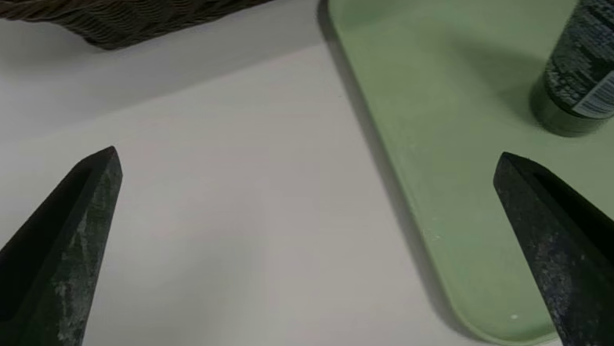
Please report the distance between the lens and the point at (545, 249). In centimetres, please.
around 10.7 centimetres
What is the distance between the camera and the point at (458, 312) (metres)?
around 0.285 metres
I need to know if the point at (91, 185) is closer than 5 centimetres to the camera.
no
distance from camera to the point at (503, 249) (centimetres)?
around 30.3 centimetres
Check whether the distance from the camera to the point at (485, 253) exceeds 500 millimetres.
no
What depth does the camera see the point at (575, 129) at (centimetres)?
around 31.3 centimetres
